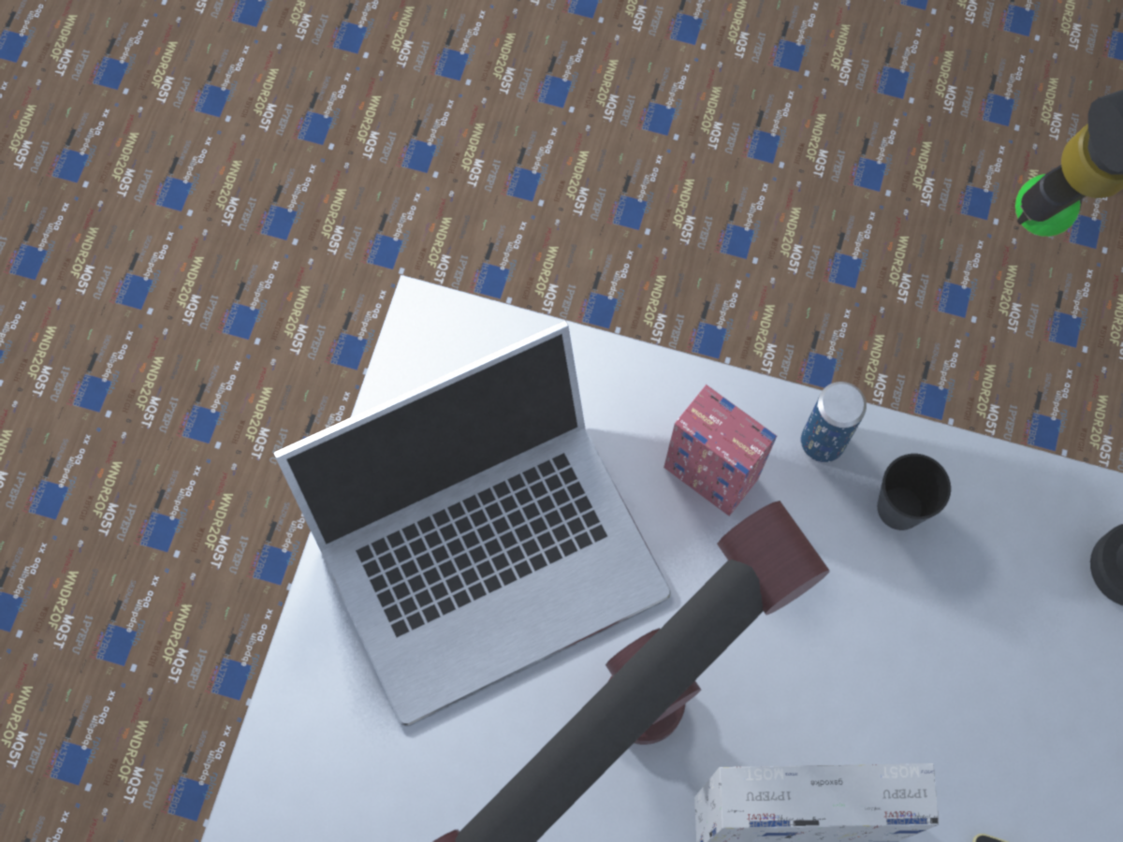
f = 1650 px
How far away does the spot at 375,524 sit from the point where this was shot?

Approximately 6.1 ft

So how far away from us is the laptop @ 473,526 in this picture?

Approximately 6.1 ft

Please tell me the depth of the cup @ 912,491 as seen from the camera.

Approximately 6.2 ft

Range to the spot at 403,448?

Approximately 5.8 ft

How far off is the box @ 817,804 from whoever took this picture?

Approximately 5.0 ft

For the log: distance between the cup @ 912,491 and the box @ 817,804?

Approximately 1.6 ft

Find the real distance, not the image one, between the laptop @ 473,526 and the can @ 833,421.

Approximately 1.4 ft

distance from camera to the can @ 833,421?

Approximately 5.9 ft

